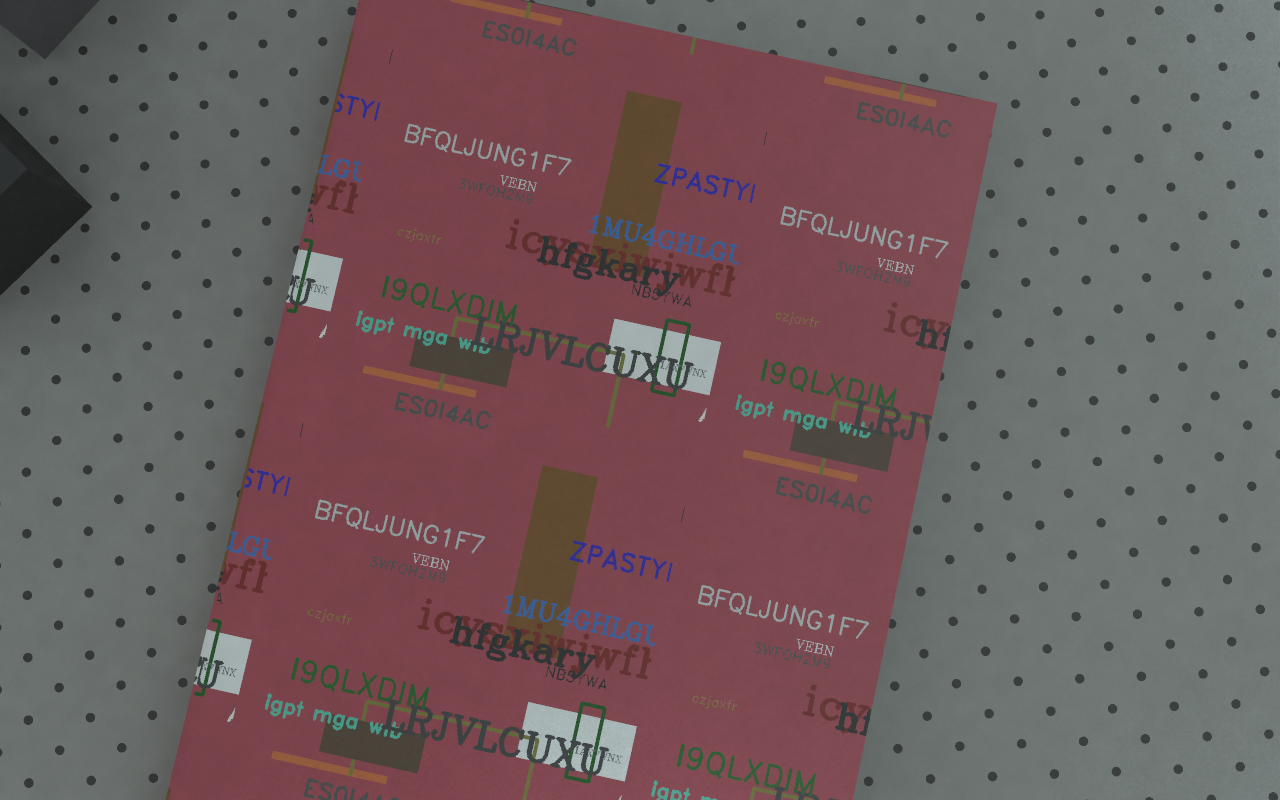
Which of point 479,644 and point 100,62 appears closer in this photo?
point 479,644

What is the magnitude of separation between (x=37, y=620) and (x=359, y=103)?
0.158 meters

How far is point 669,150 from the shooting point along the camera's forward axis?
15.69 inches

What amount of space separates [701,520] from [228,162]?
159 millimetres

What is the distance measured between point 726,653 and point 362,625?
9.0 centimetres

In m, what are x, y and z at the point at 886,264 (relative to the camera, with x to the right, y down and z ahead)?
(0.062, -0.034, 0.396)

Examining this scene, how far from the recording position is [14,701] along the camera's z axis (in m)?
0.409

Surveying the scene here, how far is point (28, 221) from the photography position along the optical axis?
0.396m

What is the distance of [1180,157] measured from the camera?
0.421 m

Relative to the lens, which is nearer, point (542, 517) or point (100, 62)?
point (542, 517)

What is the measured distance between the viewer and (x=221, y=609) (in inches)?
15.32

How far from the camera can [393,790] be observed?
1.266ft

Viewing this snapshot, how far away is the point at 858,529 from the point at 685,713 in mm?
62

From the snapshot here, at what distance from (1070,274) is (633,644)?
0.152m

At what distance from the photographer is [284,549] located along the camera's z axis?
0.390 meters

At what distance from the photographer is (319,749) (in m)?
0.387

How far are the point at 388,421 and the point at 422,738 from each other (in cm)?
7.8

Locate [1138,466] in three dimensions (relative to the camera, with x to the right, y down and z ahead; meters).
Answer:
(0.131, 0.017, 0.414)

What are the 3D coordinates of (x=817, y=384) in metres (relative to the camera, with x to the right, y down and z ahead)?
(0.044, -0.004, 0.394)

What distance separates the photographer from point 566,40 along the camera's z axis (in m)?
0.401
